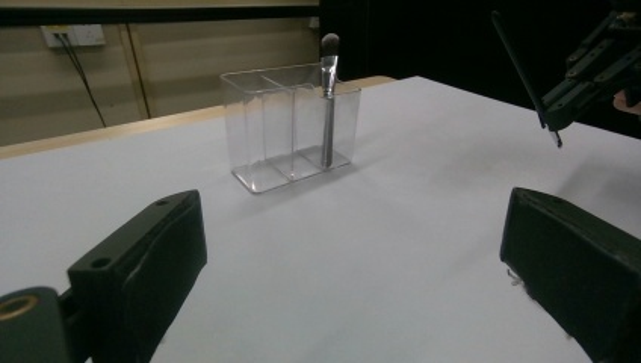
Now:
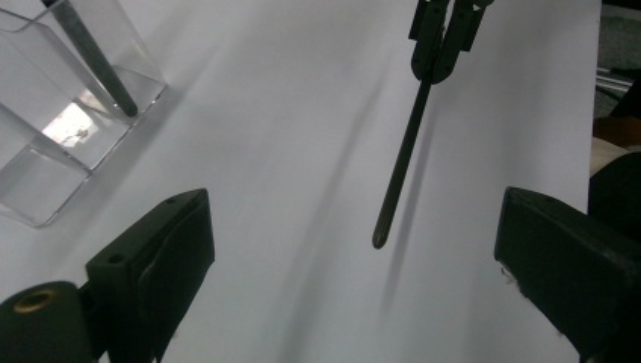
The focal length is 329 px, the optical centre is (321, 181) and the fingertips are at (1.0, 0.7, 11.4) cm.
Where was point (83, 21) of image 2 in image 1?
[334, 112]
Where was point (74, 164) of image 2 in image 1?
[283, 176]
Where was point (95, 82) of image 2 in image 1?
[319, 146]
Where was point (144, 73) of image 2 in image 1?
[342, 153]
